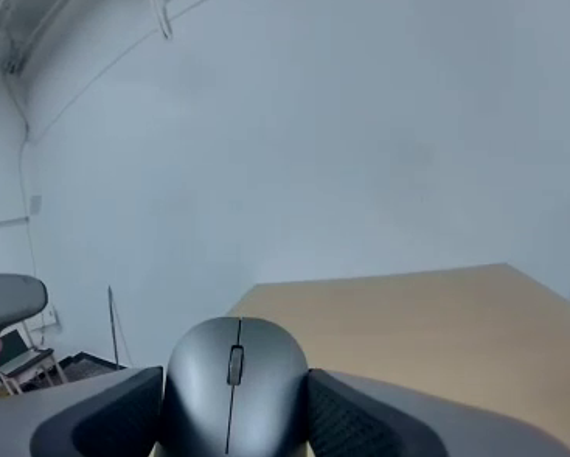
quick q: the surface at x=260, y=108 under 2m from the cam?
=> yes
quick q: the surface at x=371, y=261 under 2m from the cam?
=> yes
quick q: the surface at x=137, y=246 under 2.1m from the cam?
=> yes
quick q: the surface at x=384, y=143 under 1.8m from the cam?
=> yes
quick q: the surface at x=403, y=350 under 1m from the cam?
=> yes
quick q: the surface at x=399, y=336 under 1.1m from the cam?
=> yes
